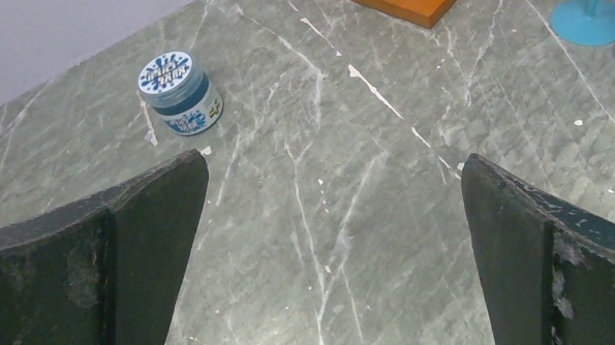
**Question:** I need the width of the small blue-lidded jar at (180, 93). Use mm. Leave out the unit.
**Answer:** 62

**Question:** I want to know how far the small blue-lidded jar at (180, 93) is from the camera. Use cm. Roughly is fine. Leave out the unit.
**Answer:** 44

